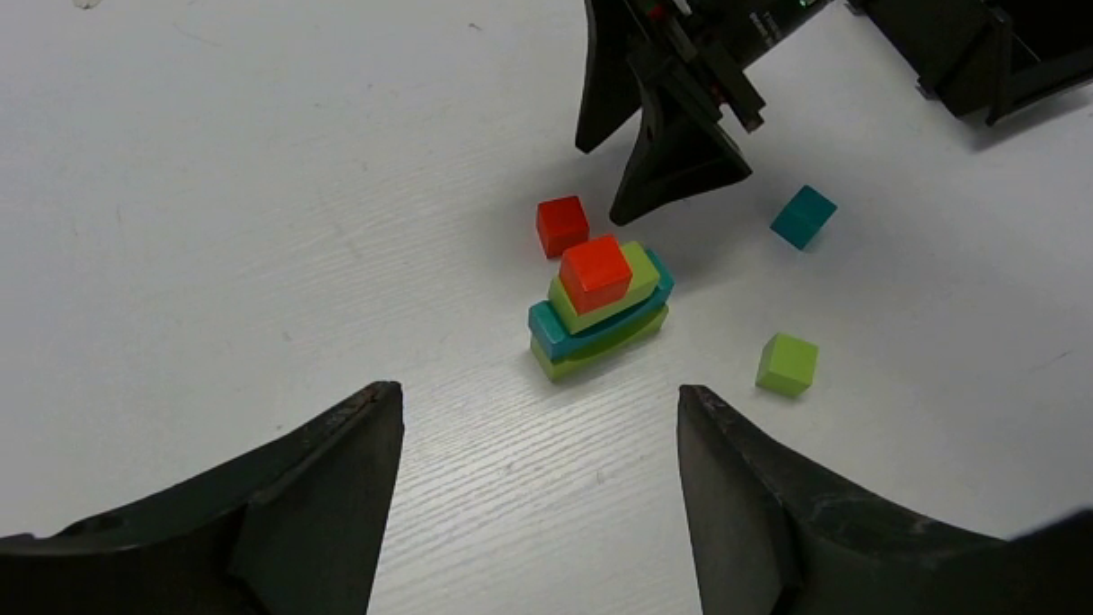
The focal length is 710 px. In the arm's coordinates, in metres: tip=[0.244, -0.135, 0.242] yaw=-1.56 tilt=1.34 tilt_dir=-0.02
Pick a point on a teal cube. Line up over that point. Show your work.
Teal cube: at (809, 213)
Spot straight below the gripper: (500, 553)
Offset right in the picture ≈ 0.180 m
Offset up in the picture ≈ 0.198 m
Picture right, in the arm's axes = (cos(yaw), sin(yaw)) = (cos(-1.56), sin(-1.56)) = (0.011, -1.000)
Picture up, in the arm's axes = (-sin(yaw), cos(yaw)) = (1.000, 0.011)
Move = offset right × picture right + offset up × picture up = 0.180 × (0.011, -1.000) + 0.198 × (1.000, 0.011) = (0.200, -0.178) m
Goal = tip + move = (0.244, -0.135) + (0.200, -0.178) = (0.444, -0.313) m
Length of the move = √(0.200² + (-0.178)²) = 0.268 m
Lined up before moving (within 0.02 m)? 0.268 ≥ 0.02, so no
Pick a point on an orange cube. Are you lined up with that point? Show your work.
Orange cube: at (594, 268)
Spot straight below the gripper: (500, 553)
Offset right in the picture ≈ 0.036 m
Offset up in the picture ≈ 0.114 m
Picture right, in the arm's axes = (cos(yaw), sin(yaw)) = (cos(-1.56), sin(-1.56)) = (0.011, -1.000)
Picture up, in the arm's axes = (-sin(yaw), cos(yaw)) = (1.000, 0.011)
Move = offset right × picture right + offset up × picture up = 0.036 × (0.011, -1.000) + 0.114 × (1.000, 0.011) = (0.114, -0.035) m
Goal = tip + move = (0.244, -0.135) + (0.114, -0.035) = (0.358, -0.170) m
Length of the move = √(0.114² + (-0.035)²) = 0.119 m
Lined up (within 0.02 m)? 0.119 ≥ 0.02, so no
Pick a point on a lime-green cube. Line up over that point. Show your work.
Lime-green cube: at (788, 358)
Spot straight below the gripper: (500, 553)
Offset right in the picture ≈ 0.155 m
Offset up in the picture ≈ 0.102 m
Picture right, in the arm's axes = (cos(yaw), sin(yaw)) = (cos(-1.56), sin(-1.56)) = (0.011, -1.000)
Picture up, in the arm's axes = (-sin(yaw), cos(yaw)) = (1.000, 0.011)
Move = offset right × picture right + offset up × picture up = 0.155 × (0.011, -1.000) + 0.102 × (1.000, 0.011) = (0.104, -0.154) m
Goal = tip + move = (0.244, -0.135) + (0.104, -0.154) = (0.348, -0.289) m
Length of the move = √(0.104² + (-0.154)²) = 0.186 m
Lined up before moving (within 0.02 m)? 0.186 ≥ 0.02, so no
